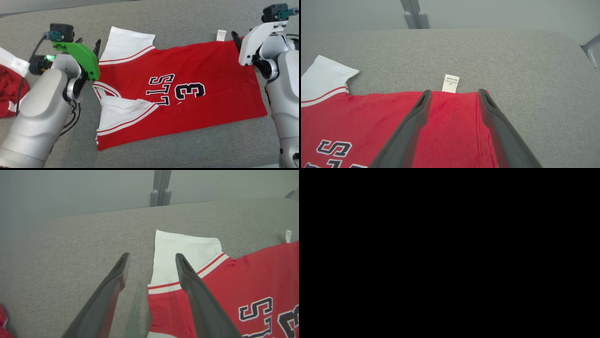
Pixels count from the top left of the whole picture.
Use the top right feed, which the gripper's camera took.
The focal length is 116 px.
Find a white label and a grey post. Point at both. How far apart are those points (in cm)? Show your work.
White label: pixel (450, 83), depth ≈ 21.3 cm
Grey post: pixel (415, 16), depth ≈ 53.9 cm
Gap in the image plane ≈ 35.9 cm
Depth gap = 53.9 − 21.3 = 32.6 cm
Total distance = √(gap in the image plane² + depth gap²) = √(35.9² + 32.6²) = 48.5 cm
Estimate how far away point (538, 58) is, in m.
0.261
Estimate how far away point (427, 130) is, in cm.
18.4
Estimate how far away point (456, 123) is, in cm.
19.2
